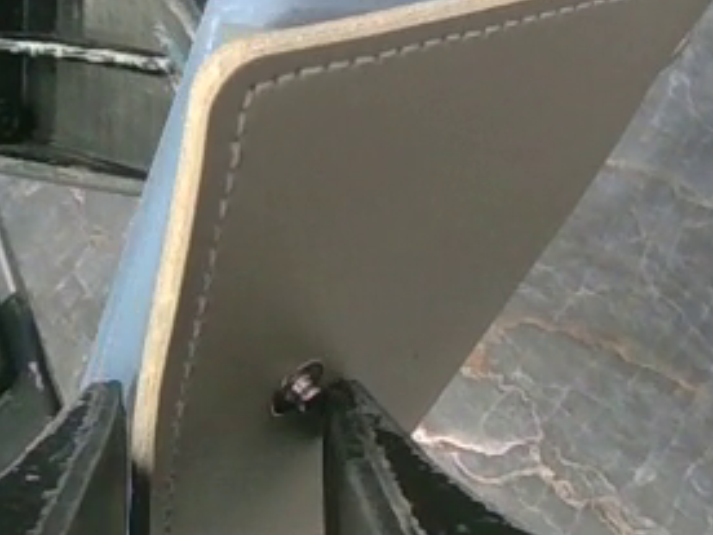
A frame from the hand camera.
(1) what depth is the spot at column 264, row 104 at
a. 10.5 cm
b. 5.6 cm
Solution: a
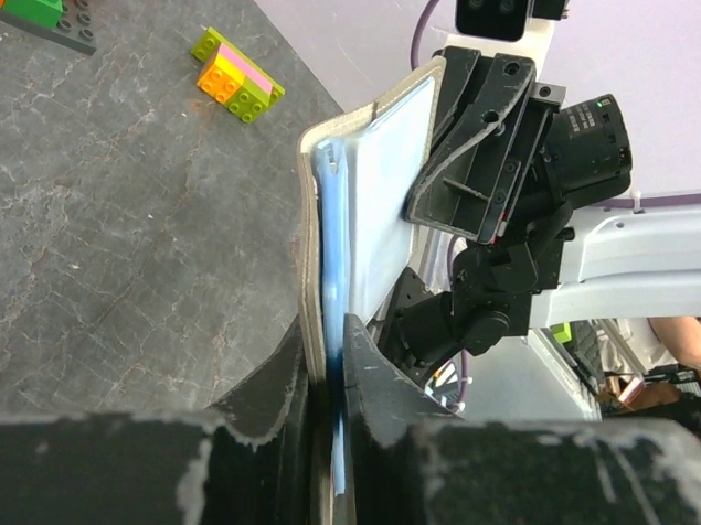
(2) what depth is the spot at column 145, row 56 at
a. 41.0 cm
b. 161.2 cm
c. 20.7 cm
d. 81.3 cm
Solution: a
